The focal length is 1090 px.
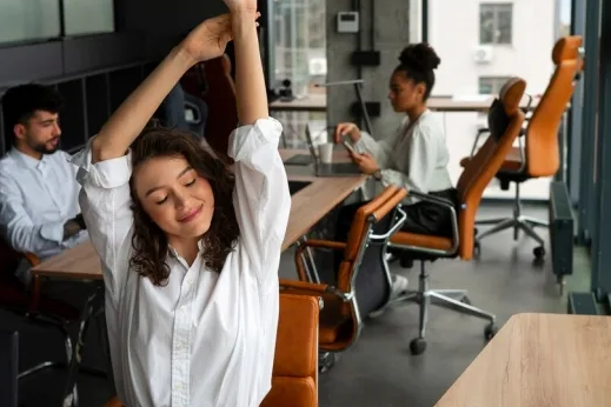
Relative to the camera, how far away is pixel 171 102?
269 inches

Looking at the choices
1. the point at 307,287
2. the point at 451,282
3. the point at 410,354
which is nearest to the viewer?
the point at 307,287

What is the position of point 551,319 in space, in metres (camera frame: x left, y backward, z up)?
(-0.62, -2.76, -0.29)

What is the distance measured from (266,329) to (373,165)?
273 centimetres

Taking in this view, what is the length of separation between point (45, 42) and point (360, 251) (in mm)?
4097

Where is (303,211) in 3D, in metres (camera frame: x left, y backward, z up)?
(0.01, -4.45, -0.03)

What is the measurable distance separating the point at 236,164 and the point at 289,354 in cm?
59

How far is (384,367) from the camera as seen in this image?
4.81m

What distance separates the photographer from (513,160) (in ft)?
22.5

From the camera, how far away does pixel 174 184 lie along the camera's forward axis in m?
2.30

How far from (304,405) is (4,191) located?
212 cm

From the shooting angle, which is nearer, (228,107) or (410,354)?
(410,354)

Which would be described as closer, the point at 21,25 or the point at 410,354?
the point at 410,354

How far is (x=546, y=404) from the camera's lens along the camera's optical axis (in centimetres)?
229

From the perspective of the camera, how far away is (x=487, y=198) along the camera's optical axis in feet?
28.0

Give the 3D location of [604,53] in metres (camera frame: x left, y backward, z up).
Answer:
(-1.52, -5.54, 0.76)

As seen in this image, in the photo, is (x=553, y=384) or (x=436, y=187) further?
(x=436, y=187)

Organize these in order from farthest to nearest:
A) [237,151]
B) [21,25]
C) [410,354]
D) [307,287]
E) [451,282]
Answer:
[21,25] → [451,282] → [410,354] → [307,287] → [237,151]

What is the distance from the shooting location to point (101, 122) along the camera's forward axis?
8.15m

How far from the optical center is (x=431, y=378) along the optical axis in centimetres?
465

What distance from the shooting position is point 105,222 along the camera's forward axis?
232 cm

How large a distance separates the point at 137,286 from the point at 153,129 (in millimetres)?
343

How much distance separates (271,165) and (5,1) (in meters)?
5.33
